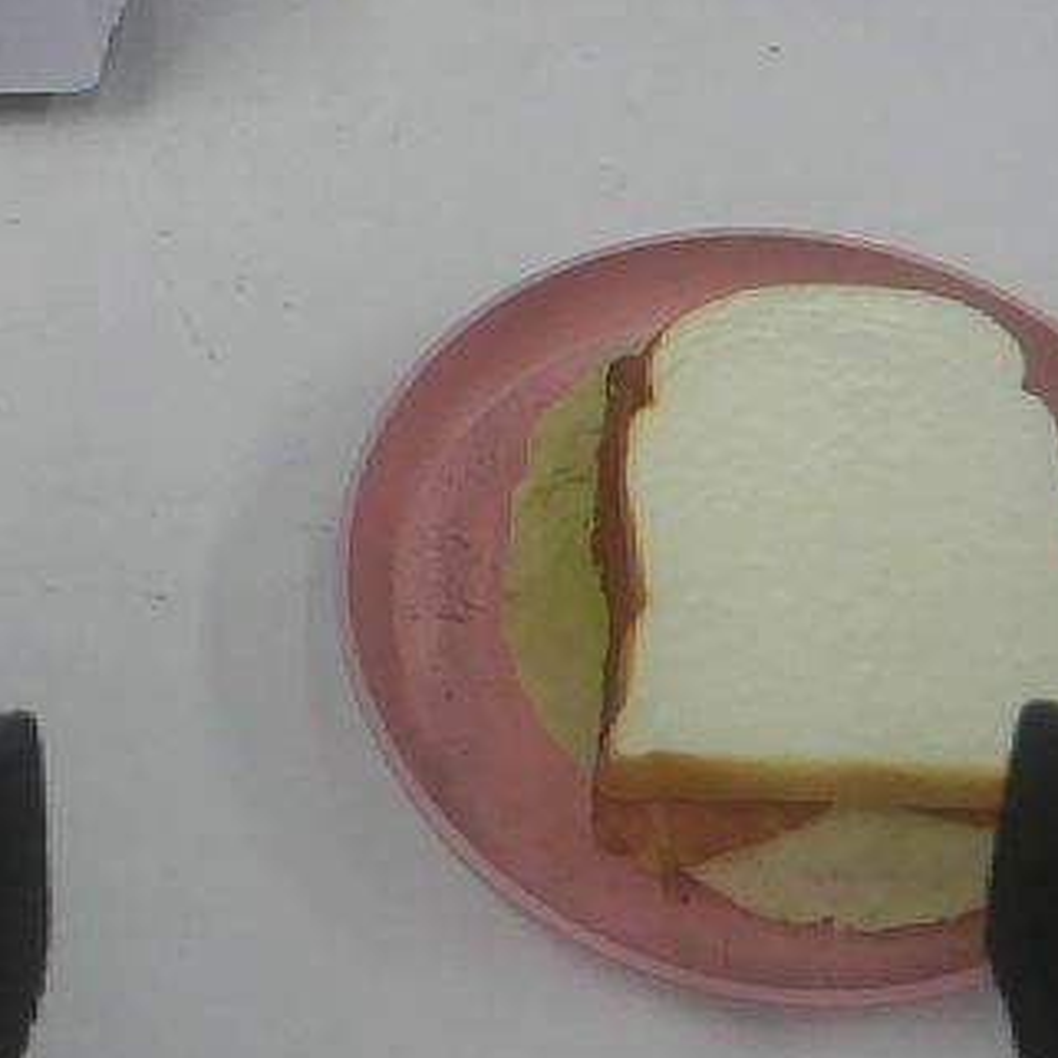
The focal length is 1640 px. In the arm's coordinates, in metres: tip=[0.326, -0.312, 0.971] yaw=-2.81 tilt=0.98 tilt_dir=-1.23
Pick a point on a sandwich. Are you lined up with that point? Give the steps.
Sandwich: at (852, 552)
Where the gripper would land if lowered straight down: below the picture
Error right in the picture ~ 0.076 m
Error up in the picture ~ 0.137 m
Picture right, in the arm's axes = (cos(yaw), sin(yaw)) = (cos(-2.81), sin(-2.81)) = (-0.946, -0.326)
Picture up, in the arm's axes = (-sin(yaw), cos(yaw)) = (0.326, -0.946)
Move = error right * picture right + error up * picture up = 0.076 * (-0.946, -0.326) + 0.137 * (0.326, -0.946) = (-0.027, -0.154) m
New position = tip + move = (0.326, -0.312) + (-0.027, -0.154) = (0.299, -0.466) m
Length of the move = sqrt((-0.027)**2 + (-0.154)**2) = 0.156 m
Lined up (within 0.02 m)? 0.156 >= 0.02, so no
